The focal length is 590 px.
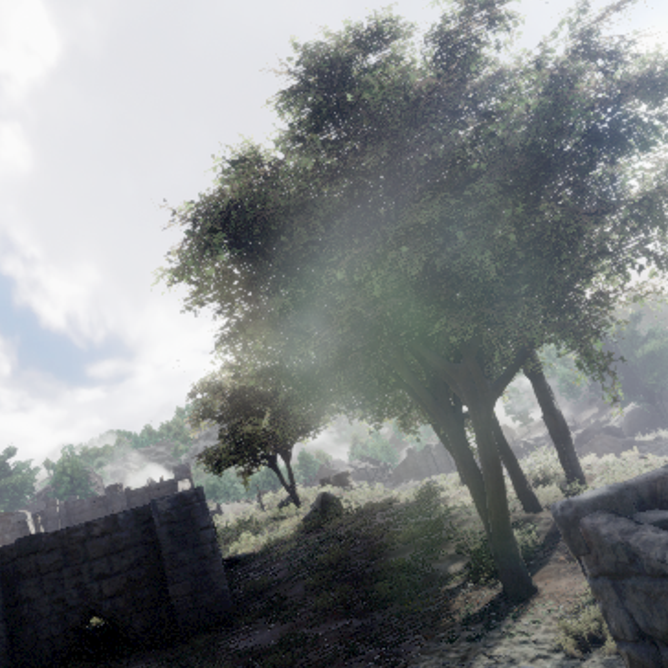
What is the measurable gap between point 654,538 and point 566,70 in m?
8.14

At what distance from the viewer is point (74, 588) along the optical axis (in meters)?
13.1

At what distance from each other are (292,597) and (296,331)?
6729mm

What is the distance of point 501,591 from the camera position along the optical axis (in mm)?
10214

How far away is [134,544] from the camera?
1371cm

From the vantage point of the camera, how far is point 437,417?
10.9 m

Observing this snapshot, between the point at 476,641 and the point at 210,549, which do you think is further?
the point at 210,549

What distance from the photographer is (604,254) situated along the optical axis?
30.0ft

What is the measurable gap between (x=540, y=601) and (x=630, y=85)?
7.17 meters

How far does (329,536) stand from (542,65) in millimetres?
13598

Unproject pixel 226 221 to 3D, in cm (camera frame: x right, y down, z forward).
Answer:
(-164, -166, 861)

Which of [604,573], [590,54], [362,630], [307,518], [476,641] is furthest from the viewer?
[307,518]

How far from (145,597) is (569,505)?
39.1 ft

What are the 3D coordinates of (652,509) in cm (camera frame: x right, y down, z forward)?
(230, 129, 456)

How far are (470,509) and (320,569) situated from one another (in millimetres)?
4252

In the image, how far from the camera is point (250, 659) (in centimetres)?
961

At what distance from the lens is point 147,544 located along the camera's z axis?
1377cm

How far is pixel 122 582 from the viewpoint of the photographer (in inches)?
525

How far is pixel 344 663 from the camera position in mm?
8921

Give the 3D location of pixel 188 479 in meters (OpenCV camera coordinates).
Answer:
(-10.14, 10.00, 39.01)

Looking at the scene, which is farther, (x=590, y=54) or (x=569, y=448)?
(x=569, y=448)

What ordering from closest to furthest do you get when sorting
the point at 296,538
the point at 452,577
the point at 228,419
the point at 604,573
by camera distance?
the point at 604,573 < the point at 452,577 < the point at 296,538 < the point at 228,419

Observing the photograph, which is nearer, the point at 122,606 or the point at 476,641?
the point at 476,641
